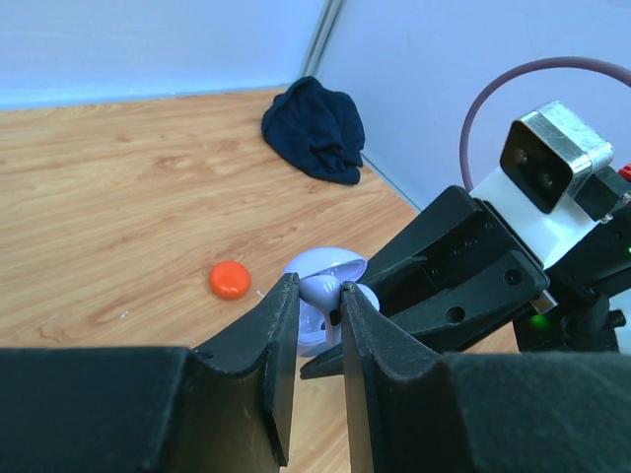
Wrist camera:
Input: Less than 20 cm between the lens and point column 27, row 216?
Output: nope
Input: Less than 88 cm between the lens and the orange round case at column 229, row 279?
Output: yep
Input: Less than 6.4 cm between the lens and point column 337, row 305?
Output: nope
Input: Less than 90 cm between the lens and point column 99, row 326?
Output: yep
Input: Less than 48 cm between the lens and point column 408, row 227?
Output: yep
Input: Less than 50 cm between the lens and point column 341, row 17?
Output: nope
